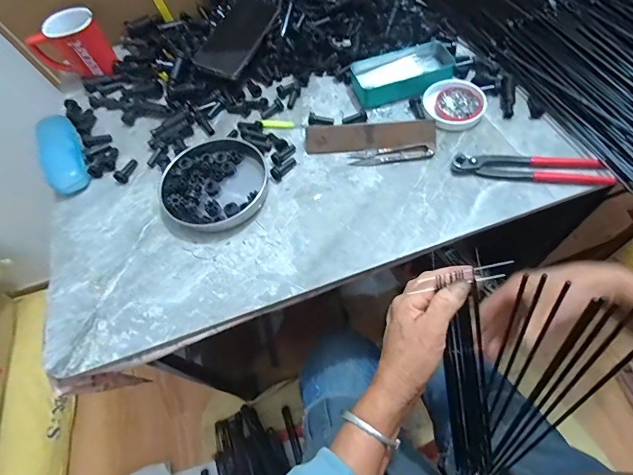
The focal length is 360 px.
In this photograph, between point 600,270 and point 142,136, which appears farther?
point 142,136

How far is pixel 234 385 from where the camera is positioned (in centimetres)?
106.1

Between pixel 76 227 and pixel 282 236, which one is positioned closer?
pixel 282 236

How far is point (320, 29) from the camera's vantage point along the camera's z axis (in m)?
0.640

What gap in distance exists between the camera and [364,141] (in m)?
0.510

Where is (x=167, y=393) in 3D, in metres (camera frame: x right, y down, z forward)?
(-0.445, 0.470, 1.132)

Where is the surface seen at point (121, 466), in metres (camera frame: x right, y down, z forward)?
(-0.558, 0.659, 1.094)

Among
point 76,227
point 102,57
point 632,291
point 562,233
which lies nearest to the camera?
point 632,291

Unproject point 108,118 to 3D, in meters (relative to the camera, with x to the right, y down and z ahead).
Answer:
(-0.334, -0.192, 0.615)

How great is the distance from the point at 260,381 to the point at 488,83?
0.963 m

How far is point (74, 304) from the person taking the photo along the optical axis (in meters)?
0.457

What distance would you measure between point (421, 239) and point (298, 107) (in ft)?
0.978

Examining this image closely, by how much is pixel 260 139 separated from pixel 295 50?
0.192m

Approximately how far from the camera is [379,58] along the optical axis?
1.823 ft

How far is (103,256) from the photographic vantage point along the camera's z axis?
48.7 cm

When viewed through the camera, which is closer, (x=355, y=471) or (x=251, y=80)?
(x=355, y=471)

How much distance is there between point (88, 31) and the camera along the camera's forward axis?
0.626 meters

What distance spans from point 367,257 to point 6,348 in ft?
3.946

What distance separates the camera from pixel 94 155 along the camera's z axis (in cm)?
56.4

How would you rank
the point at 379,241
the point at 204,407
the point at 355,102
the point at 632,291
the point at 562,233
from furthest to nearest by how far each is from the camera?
1. the point at 204,407
2. the point at 562,233
3. the point at 355,102
4. the point at 379,241
5. the point at 632,291

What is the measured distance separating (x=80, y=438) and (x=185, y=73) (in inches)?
43.22

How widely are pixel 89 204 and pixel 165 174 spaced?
0.120 meters

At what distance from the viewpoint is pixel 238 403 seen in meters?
1.065
